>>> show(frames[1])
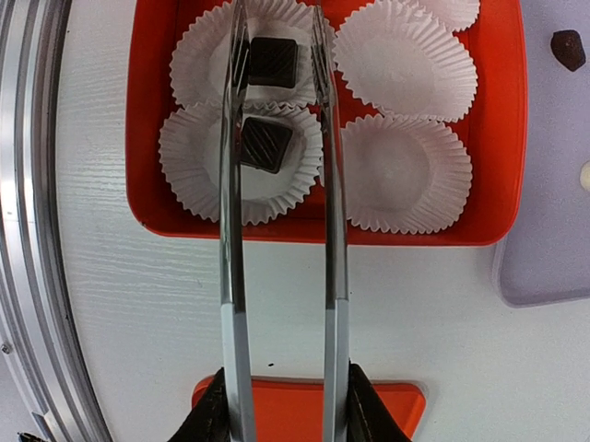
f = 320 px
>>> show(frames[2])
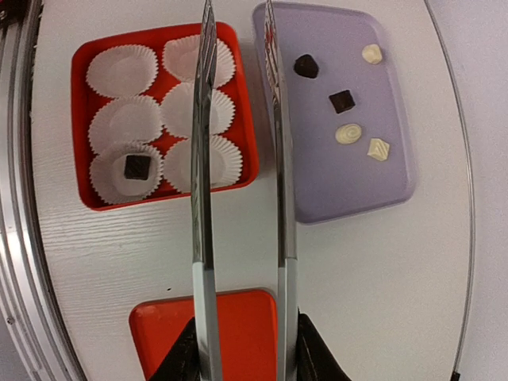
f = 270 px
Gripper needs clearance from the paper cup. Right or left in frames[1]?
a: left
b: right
a
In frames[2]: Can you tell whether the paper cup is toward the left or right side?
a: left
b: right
a
